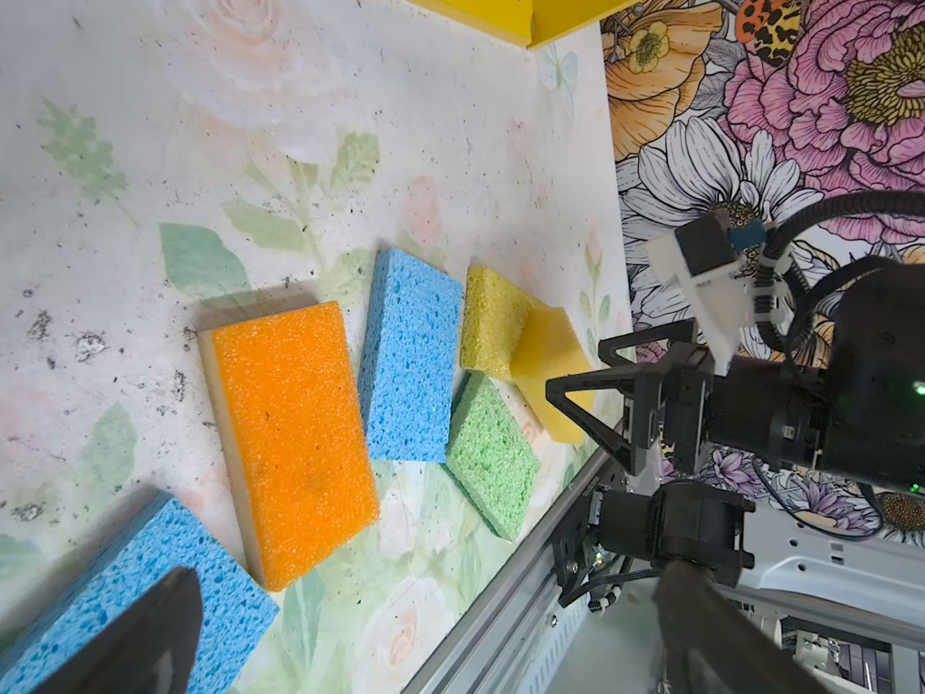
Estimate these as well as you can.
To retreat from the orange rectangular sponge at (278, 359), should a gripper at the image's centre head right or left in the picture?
Right.
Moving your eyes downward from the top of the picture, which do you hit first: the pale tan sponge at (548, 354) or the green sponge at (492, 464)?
The pale tan sponge.
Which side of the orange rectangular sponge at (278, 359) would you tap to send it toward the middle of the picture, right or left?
Left.
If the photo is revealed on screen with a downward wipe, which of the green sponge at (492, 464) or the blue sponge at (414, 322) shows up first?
The blue sponge.
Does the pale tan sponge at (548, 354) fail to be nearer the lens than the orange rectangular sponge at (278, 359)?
Yes.
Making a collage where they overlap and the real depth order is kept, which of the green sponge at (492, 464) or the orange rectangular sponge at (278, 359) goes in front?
The orange rectangular sponge.
